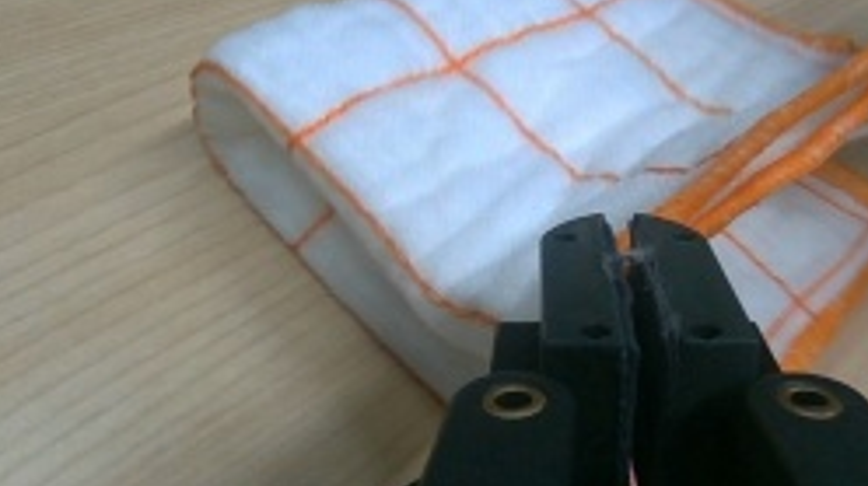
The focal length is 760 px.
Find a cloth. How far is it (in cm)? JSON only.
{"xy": [568, 64], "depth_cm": 20.1}
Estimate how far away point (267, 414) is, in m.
0.15
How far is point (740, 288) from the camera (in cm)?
18.4
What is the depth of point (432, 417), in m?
0.16
